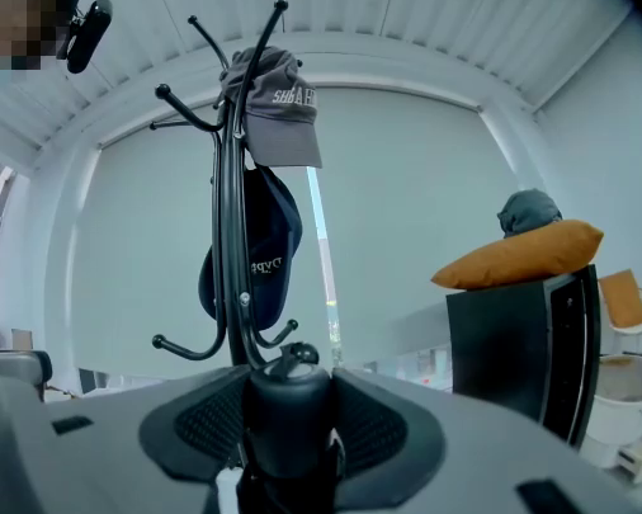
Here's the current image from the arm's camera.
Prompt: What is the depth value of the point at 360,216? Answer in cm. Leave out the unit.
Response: 93.4

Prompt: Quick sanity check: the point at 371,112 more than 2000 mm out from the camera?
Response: No.

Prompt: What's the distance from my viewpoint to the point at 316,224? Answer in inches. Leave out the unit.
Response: 35.7

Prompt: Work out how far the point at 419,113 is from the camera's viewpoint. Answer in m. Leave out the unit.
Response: 1.224

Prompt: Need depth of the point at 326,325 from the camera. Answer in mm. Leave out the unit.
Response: 808

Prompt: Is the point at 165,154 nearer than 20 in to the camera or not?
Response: No.

